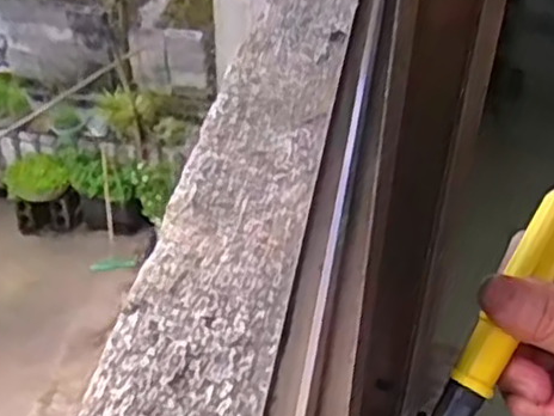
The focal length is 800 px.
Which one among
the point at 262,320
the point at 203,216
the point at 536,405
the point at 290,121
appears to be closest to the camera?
the point at 536,405

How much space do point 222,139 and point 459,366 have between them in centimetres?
30.0

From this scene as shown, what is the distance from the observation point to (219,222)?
19.28 inches

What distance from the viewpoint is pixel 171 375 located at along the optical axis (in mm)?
397

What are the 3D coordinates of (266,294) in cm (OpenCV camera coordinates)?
(-0.5, 4.8, 44.3)

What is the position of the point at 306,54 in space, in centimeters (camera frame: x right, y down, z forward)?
(2.4, -12.0, 65.0)

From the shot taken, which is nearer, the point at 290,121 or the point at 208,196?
the point at 208,196

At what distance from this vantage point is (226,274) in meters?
0.457

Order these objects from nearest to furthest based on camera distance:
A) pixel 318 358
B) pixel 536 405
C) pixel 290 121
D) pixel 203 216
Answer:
pixel 536 405 → pixel 318 358 → pixel 203 216 → pixel 290 121

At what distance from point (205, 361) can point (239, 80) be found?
0.272 metres

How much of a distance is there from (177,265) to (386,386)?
184mm

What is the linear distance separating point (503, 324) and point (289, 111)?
0.319 m

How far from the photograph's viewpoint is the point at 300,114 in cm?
58.3

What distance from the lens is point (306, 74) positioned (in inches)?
24.71

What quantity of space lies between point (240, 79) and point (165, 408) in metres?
0.304

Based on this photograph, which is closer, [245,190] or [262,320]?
[262,320]

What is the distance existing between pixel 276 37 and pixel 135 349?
331 mm

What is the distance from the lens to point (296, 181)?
51.6 centimetres

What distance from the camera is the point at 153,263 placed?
47.1 centimetres

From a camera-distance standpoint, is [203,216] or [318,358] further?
[203,216]

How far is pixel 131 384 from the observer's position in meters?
0.394

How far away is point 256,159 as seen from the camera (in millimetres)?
535

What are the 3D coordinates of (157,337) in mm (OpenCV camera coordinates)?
(-62, 67, 418)
